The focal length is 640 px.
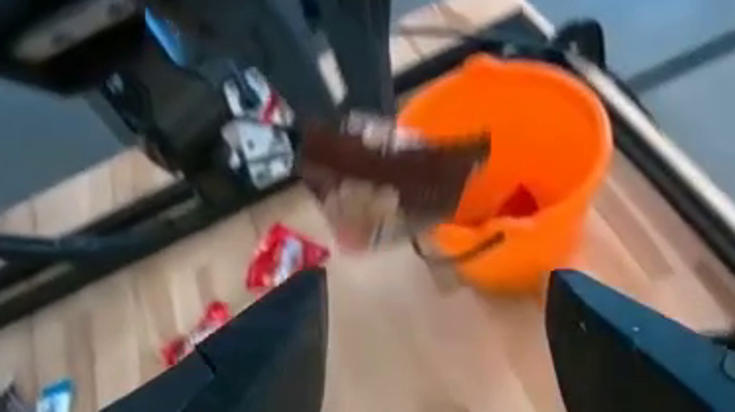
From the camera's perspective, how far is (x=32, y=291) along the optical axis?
2.288 ft

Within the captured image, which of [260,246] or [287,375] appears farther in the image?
[260,246]

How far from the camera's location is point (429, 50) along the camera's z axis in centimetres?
75.8

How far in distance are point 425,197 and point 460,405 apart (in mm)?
398

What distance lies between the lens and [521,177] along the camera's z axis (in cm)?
56.3

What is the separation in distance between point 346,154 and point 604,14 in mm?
2053

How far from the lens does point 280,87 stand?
0.166 metres

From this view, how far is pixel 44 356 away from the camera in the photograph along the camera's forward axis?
25.98 inches

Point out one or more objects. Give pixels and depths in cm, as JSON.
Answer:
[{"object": "orange bucket", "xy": [525, 159], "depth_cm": 55.2}]

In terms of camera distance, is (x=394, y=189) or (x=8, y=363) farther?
(x=8, y=363)

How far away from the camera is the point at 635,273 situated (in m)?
0.508

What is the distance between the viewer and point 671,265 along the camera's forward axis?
50.2 centimetres

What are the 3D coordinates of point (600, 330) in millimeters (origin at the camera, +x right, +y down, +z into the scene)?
(32, 17, 86)

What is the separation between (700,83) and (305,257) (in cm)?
146.6

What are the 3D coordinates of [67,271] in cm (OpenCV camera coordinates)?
(-32.1, 7.0, 69.8)

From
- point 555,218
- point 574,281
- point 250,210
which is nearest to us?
point 574,281

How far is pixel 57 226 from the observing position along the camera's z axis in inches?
30.68

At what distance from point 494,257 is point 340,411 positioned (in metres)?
0.182
